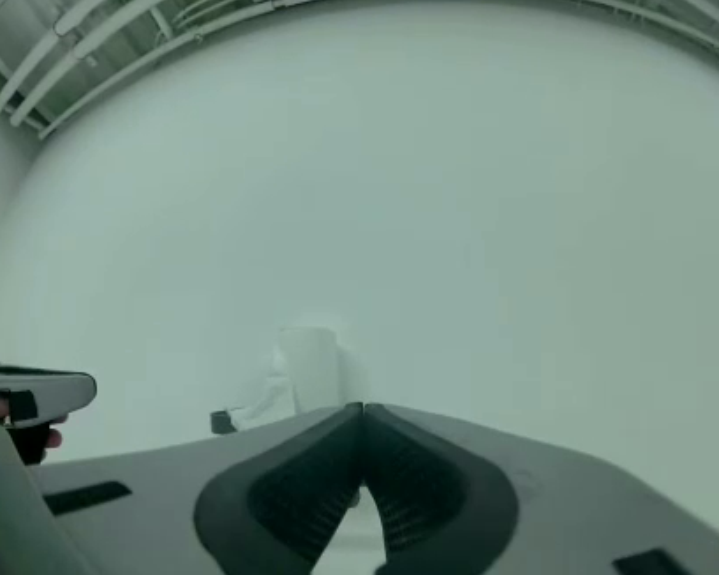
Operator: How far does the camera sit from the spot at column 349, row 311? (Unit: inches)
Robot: about 15.0 inches
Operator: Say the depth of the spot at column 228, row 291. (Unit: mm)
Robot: about 421 millimeters
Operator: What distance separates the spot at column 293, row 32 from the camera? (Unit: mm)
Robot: about 775 millimeters
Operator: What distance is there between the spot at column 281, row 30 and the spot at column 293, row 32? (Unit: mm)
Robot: about 95 millimeters
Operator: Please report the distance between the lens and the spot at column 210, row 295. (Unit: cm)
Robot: about 42.5 centimeters
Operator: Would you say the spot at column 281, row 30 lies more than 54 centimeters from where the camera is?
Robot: yes
